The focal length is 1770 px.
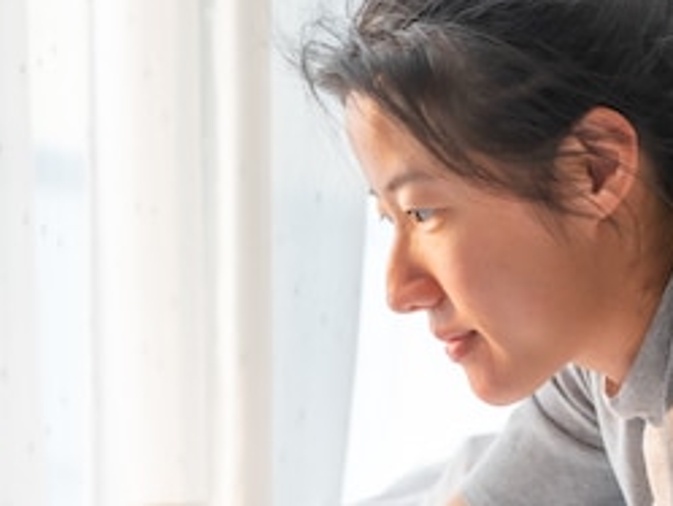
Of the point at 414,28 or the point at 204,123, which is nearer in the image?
the point at 414,28

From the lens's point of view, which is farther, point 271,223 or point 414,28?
point 271,223

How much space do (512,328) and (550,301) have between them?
29 millimetres

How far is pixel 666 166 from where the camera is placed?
1.11 m

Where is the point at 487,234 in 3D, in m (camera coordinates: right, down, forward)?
(0.09, -0.01, 1.09)

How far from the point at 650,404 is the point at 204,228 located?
75 centimetres

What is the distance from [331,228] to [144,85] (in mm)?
246

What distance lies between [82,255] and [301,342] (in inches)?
9.8

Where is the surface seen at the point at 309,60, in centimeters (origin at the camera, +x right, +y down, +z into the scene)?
(-2, -13, 117)

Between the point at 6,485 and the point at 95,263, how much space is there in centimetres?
24

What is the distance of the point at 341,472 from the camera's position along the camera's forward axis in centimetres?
186

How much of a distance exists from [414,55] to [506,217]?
0.37 ft

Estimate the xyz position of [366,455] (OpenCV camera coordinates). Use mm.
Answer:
(33, 223, 1937)

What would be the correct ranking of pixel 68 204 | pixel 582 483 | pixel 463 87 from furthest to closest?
pixel 68 204
pixel 582 483
pixel 463 87

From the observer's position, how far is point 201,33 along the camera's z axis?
70.0 inches

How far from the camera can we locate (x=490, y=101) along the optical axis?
1.06 m

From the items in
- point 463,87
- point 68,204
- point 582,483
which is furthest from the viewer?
point 68,204

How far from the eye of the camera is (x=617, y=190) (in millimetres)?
1096

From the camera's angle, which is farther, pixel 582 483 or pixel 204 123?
pixel 204 123

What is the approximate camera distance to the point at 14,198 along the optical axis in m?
1.69

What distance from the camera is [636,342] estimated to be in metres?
1.14

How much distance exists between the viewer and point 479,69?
1.06 meters

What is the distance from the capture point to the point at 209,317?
1.82 metres
